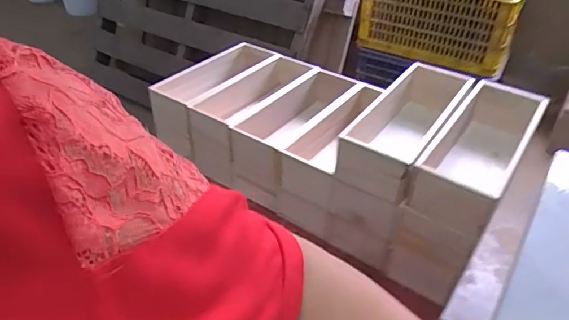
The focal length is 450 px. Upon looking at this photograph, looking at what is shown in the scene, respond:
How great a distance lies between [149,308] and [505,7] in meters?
1.79

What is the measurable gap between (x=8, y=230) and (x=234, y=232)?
4.66 inches

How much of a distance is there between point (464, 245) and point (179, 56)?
5.503 ft

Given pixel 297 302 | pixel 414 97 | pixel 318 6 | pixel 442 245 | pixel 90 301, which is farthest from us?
pixel 318 6

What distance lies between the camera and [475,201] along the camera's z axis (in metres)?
0.66

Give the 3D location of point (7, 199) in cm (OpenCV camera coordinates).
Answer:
(-7.7, 1.1, 12.4)

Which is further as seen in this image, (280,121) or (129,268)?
(280,121)

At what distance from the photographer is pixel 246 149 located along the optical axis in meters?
0.89

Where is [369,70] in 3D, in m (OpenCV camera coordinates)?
(0.378, -0.398, 1.998)

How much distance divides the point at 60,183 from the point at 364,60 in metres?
1.95

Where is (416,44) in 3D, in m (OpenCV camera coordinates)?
(0.558, -0.489, 1.901)

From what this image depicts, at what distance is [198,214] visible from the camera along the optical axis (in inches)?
8.03

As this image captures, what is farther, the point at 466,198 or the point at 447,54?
the point at 447,54

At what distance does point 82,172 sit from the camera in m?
0.14

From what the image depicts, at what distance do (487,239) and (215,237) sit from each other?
4.755ft

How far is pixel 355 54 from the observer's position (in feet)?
6.47

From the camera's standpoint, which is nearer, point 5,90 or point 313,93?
point 5,90

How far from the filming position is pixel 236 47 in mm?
1235

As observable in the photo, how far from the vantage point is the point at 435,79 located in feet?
3.22

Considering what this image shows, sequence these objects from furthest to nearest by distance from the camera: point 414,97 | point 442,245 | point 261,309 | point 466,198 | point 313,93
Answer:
point 313,93
point 414,97
point 442,245
point 466,198
point 261,309

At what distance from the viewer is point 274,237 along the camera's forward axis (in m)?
0.27

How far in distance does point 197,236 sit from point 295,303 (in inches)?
3.72

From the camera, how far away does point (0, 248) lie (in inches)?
4.81
